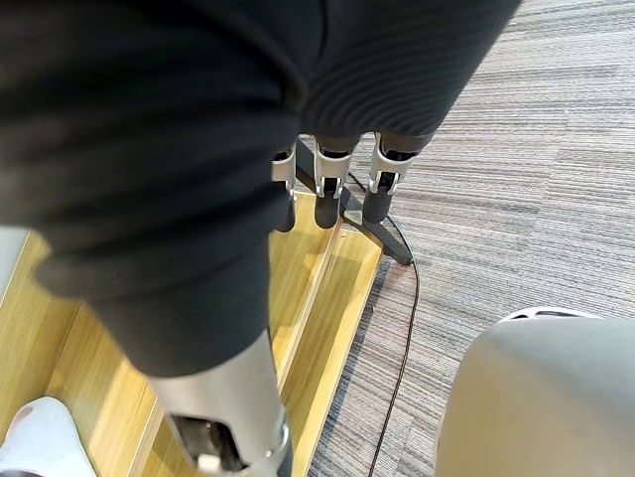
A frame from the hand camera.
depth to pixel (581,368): 10.0 centimetres
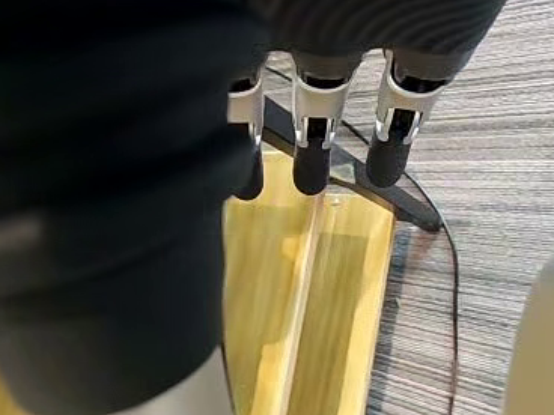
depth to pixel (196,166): 5.2 centimetres
